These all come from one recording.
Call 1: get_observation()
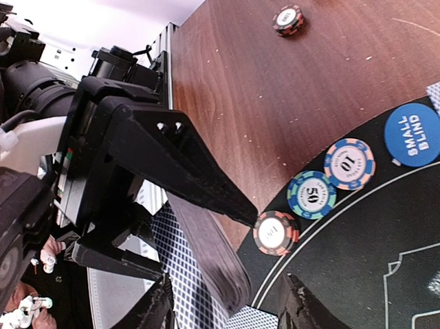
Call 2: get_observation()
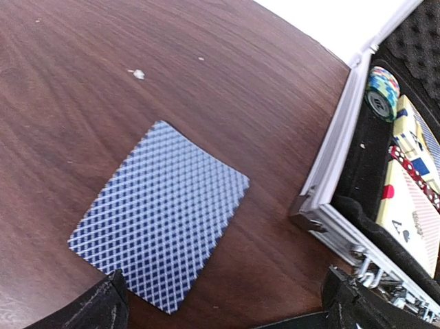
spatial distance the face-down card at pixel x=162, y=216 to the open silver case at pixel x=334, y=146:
109 mm
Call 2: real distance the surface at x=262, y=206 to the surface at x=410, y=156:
154 mm
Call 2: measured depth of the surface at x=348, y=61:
225 mm
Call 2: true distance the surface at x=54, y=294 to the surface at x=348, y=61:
325 mm
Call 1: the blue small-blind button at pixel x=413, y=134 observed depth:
131 mm
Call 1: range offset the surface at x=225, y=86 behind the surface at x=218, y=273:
233 mm
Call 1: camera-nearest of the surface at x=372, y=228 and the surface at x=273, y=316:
The surface at x=372, y=228
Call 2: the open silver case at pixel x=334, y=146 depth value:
135 mm
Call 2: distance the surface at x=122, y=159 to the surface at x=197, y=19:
142 mm
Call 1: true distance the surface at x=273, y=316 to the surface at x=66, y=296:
1031 mm
